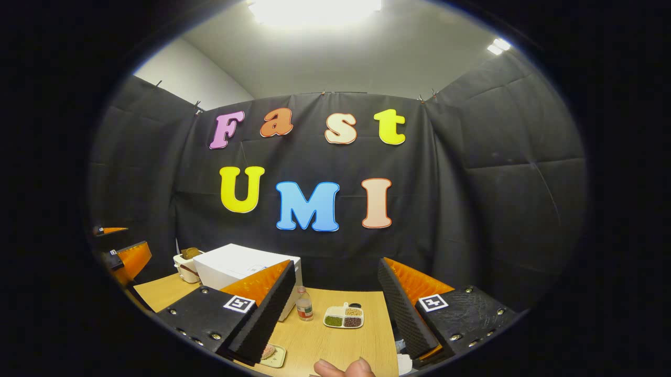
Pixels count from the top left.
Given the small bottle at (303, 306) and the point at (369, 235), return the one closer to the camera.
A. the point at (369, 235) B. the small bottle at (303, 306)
B
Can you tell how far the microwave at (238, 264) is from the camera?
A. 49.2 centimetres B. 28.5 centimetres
A
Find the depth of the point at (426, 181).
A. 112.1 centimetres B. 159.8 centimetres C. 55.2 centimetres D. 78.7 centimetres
D
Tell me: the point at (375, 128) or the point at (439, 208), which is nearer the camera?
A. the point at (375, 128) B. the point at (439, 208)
B
